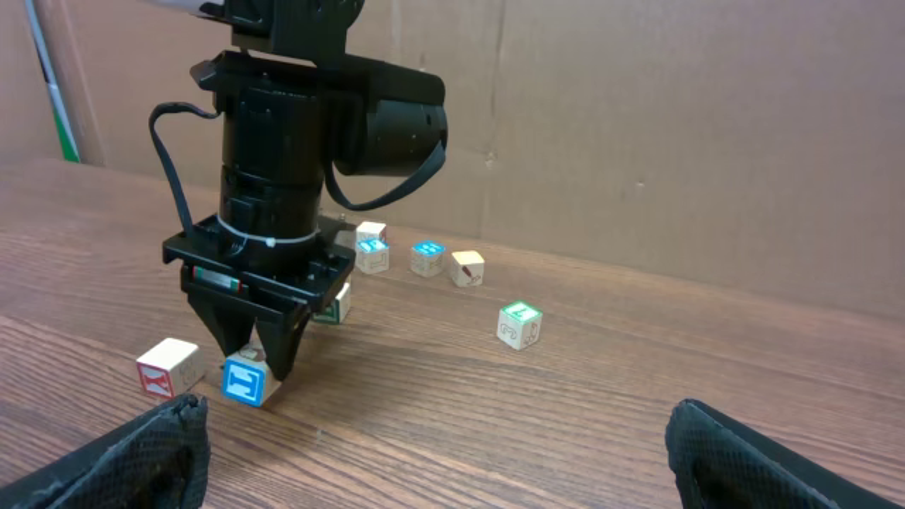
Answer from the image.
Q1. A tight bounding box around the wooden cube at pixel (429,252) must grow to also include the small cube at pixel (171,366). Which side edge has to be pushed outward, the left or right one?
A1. left

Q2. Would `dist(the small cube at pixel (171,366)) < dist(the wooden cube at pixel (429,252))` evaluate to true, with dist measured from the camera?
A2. yes

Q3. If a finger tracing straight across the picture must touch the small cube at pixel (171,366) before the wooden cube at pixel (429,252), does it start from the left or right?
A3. left

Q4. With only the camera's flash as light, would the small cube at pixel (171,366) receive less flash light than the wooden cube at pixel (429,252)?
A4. no

